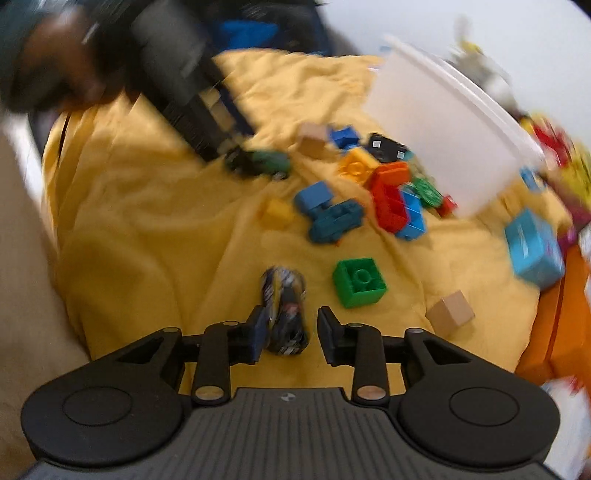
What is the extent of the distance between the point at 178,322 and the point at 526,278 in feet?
1.459

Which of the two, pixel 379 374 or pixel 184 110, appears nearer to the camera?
pixel 379 374

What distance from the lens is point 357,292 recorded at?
0.199 meters

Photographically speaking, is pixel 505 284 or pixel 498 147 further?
pixel 505 284

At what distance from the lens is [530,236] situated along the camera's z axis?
11.67 inches

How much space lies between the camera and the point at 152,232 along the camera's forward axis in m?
0.177

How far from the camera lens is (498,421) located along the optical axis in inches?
1.49

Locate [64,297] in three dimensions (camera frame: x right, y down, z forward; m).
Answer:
(-0.158, 0.034, 0.140)

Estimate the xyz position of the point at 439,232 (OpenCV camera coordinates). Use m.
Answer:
(0.169, -0.019, 0.287)

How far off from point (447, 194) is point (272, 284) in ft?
0.913

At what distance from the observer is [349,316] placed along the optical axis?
0.198 meters

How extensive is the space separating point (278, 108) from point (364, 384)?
0.336m

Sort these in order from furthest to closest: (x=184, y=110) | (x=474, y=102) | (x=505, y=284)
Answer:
(x=505, y=284), (x=474, y=102), (x=184, y=110)

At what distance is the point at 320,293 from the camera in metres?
0.203

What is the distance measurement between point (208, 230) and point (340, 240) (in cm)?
10.8

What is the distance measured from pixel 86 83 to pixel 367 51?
3.456ft

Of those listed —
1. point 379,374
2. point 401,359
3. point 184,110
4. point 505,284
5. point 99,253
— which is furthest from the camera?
point 505,284

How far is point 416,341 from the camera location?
80 mm

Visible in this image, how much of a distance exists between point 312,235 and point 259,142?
127mm

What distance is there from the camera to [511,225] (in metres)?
0.344

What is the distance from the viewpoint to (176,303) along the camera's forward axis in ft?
0.536

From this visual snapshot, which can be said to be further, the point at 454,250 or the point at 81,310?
the point at 454,250

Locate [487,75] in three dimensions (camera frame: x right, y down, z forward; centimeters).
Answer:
(50.5, -45.2, 47.5)
